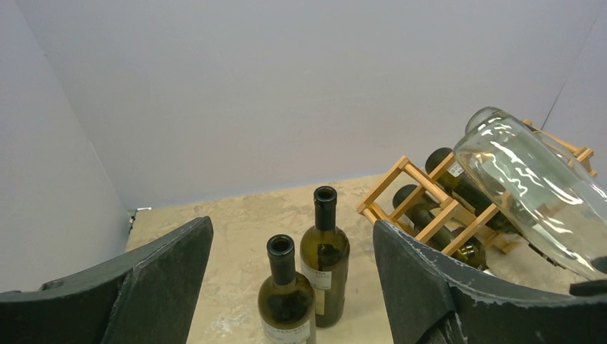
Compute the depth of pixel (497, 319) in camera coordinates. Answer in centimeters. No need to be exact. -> 5
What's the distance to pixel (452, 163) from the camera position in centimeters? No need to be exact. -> 60
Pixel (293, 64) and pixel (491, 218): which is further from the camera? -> pixel (293, 64)
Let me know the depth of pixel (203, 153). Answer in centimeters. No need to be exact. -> 75
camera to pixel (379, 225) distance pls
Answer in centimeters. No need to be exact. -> 14
